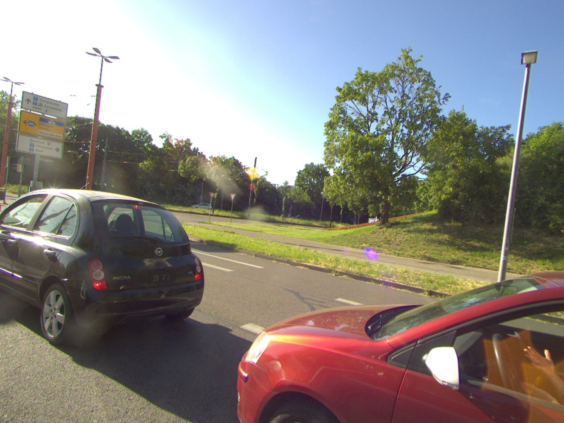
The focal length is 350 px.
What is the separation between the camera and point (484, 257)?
15.8m

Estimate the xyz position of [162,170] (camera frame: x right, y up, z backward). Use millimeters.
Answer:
(-25440, 8478, -75746)

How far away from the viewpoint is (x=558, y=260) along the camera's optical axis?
567 inches

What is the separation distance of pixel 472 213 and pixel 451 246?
3441 mm

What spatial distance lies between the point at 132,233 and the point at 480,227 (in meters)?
20.0

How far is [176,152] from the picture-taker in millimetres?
76666

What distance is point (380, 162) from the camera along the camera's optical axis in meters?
21.9

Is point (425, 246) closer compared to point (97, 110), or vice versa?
point (425, 246)

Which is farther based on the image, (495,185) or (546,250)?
(495,185)

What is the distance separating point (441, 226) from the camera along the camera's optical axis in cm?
2082

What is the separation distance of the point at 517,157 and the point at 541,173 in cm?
1240

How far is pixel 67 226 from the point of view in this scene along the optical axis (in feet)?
14.1

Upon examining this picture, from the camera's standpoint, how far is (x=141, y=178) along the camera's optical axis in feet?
242

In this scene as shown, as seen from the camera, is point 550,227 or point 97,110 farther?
point 97,110

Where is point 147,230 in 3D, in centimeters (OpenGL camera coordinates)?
(-153, -21, -403)

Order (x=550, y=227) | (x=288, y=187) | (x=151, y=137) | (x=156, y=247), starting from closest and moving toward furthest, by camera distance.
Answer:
(x=156, y=247) → (x=550, y=227) → (x=288, y=187) → (x=151, y=137)

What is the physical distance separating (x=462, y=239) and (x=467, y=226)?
1.85 meters

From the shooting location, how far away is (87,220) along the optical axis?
369cm

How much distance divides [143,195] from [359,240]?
5834 cm

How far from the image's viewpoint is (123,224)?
476 centimetres

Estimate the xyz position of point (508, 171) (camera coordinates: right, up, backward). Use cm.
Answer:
(1361, 232, -2035)

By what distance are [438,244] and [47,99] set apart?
77.2 feet

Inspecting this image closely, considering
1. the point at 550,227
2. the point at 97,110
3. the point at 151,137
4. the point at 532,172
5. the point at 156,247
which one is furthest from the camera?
the point at 151,137
